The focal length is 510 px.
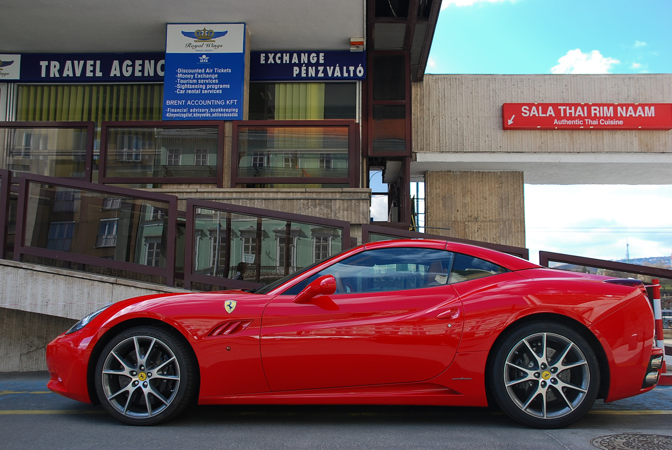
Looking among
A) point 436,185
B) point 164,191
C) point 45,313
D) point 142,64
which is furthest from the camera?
point 436,185

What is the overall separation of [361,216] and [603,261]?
10.6 feet

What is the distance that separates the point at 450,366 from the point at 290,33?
7968 mm

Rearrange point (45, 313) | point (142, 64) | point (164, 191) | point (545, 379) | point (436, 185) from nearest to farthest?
point (545, 379)
point (45, 313)
point (164, 191)
point (142, 64)
point (436, 185)

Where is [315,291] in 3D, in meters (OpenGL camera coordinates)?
(-0.14, -0.44, -3.31)

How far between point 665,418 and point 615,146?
35.0 ft

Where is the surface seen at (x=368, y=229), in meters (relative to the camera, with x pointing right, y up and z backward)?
(0.41, -0.06, -6.23)

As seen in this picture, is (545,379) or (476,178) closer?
(545,379)

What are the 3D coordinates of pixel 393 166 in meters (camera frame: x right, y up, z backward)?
(1.46, 1.47, -12.77)

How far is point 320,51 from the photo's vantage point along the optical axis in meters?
10.4

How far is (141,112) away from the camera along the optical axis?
1052 centimetres

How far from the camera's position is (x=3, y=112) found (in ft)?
34.4

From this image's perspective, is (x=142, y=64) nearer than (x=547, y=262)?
No

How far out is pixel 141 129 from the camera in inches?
322

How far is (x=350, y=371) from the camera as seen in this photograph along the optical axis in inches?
130

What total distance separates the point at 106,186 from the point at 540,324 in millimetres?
4979

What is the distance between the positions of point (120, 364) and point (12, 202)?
349 cm

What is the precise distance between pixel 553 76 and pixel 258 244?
10.4 metres

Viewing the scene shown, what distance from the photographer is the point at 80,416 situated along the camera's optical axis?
3.72m

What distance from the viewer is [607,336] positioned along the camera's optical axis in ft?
10.8

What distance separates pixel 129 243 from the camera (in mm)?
5941

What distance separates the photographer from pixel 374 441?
121 inches

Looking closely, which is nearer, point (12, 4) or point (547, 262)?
point (547, 262)
